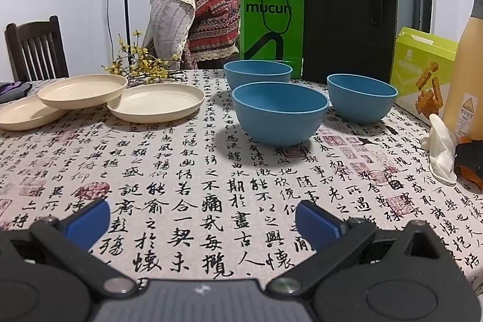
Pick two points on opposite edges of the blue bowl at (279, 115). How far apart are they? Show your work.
Real size ≈ 12.9 cm
Opposite edges: (236, 114), (325, 114)
Size in the image = 325 - 236 = 89 px
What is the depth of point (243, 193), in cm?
33.5
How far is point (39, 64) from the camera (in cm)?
116.0
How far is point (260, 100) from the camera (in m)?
0.498
